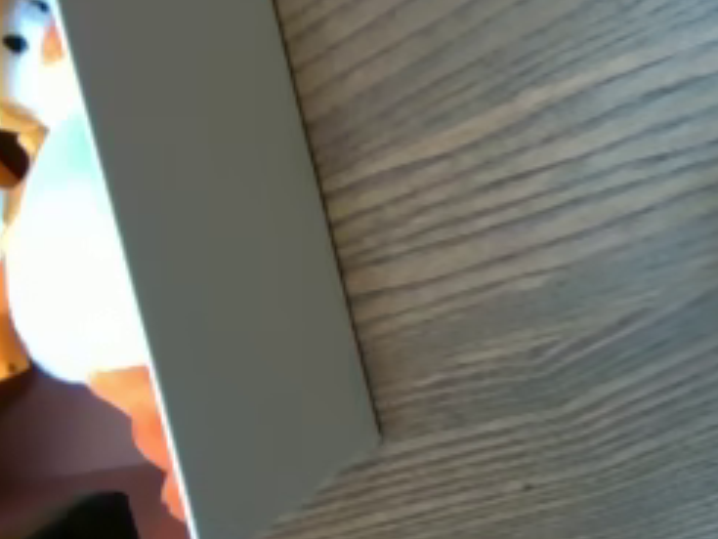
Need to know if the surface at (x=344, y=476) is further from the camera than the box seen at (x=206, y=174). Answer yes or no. Yes.
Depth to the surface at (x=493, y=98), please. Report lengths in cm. The surface at (x=493, y=98) sits about 28.1 cm away.
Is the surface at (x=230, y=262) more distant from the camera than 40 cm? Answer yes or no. No.
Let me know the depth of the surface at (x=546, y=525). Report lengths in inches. I'd estimate 11.9 in.
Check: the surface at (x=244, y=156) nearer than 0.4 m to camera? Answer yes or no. Yes.
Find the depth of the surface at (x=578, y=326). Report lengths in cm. Estimated at 28.3 cm.
